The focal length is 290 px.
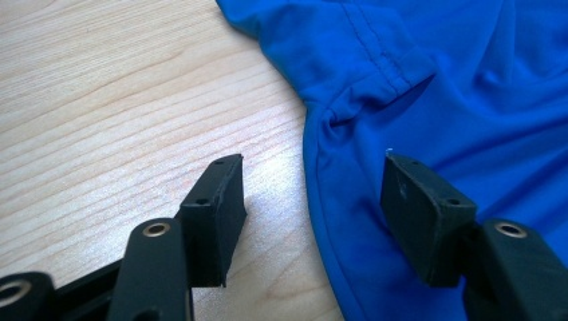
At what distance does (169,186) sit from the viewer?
115 millimetres

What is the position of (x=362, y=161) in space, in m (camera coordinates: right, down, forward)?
(0.028, 0.000, 0.105)

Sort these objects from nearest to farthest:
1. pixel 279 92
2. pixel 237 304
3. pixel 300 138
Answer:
pixel 237 304
pixel 300 138
pixel 279 92

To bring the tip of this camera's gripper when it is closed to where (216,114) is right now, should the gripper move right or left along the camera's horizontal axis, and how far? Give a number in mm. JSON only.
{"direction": "left", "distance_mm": 41}

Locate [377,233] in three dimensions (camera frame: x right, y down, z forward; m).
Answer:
(0.029, 0.023, 0.091)

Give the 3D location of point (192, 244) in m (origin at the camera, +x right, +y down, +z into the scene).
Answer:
(-0.022, 0.020, 0.069)

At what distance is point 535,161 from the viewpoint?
0.339 feet

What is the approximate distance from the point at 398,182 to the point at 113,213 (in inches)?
4.02

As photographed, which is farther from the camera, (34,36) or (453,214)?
(34,36)

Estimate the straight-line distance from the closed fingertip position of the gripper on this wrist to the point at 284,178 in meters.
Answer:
0.010

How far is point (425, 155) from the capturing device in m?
0.108

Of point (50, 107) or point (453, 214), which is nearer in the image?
point (453, 214)

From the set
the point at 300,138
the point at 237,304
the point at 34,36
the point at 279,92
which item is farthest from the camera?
the point at 34,36

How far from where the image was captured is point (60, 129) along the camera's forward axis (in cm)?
12.9

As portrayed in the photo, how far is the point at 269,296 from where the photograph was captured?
95 millimetres

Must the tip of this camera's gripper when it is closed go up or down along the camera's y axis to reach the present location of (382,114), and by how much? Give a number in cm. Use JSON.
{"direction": "up", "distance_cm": 2.7}

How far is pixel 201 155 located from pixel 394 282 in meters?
0.086

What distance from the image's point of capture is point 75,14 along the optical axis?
0.571 ft

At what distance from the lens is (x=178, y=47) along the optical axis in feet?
0.518

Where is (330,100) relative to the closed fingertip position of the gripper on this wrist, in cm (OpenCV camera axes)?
(1.0, -3.3, 0.8)

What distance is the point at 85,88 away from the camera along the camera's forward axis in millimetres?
142

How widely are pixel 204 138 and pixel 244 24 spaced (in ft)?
0.246

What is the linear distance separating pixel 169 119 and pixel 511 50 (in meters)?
0.172

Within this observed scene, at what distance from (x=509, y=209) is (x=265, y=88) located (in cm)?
10.8

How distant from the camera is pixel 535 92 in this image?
126 mm

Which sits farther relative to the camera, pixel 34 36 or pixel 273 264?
pixel 34 36

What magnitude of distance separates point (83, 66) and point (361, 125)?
0.144 m
